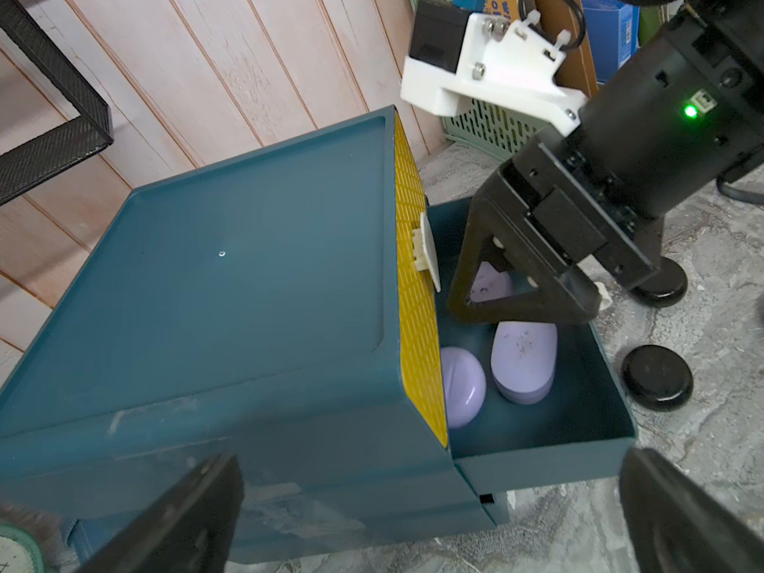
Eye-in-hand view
Hey, is the teal drawer at (x=566, y=446) within 3.3 in of your fingertips right now?
1) Yes 2) No
Answer: 2) No
